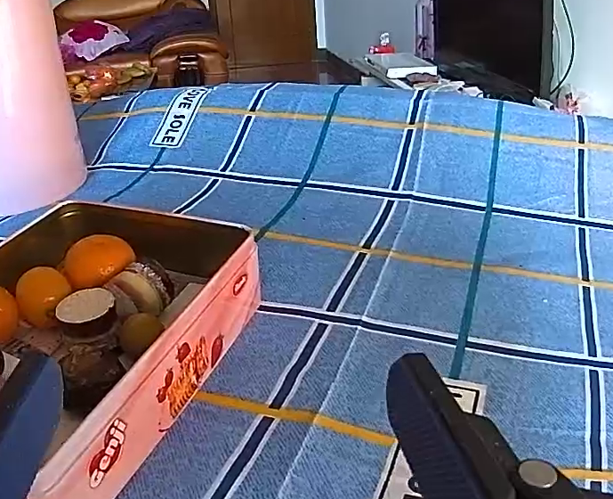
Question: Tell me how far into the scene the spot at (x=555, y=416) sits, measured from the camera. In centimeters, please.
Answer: 24.0

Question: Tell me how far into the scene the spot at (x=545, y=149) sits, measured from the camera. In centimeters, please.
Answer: 43.6

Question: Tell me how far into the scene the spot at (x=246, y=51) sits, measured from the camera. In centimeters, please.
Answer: 433.1

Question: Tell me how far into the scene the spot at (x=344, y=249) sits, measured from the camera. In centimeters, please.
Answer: 38.1

